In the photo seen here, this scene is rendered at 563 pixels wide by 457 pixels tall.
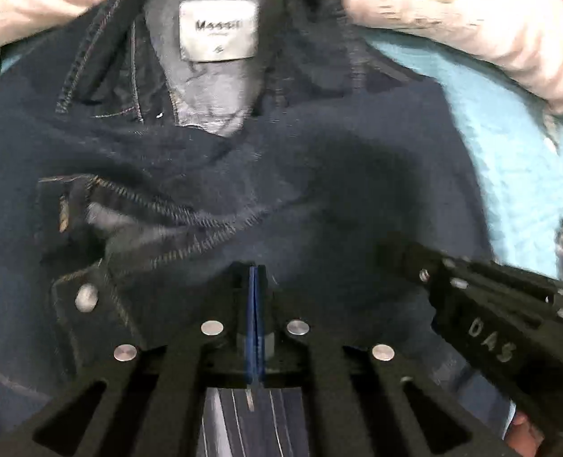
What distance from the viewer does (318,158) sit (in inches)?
6.76

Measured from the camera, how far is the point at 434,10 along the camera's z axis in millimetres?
148

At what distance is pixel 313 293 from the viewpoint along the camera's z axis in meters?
0.154

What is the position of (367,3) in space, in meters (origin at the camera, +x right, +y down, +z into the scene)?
(0.072, -0.166, 0.148)

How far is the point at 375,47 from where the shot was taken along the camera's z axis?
21.4 centimetres

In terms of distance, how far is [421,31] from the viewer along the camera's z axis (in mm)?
177

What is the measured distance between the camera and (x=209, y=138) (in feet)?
0.530

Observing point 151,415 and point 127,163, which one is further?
point 127,163

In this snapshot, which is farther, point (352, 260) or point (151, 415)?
point (352, 260)

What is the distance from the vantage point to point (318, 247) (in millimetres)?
162

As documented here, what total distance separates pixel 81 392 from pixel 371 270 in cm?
15.9

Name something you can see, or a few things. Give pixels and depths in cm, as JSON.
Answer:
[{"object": "jacket", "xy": [205, 165], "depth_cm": 15.6}]

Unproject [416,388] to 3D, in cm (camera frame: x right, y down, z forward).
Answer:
(3.7, 4.2, 5.7)

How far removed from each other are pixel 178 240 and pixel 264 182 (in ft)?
0.201

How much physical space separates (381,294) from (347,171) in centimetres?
8.2

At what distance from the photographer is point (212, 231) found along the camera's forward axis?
0.150m

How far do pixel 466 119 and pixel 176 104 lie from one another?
283 mm
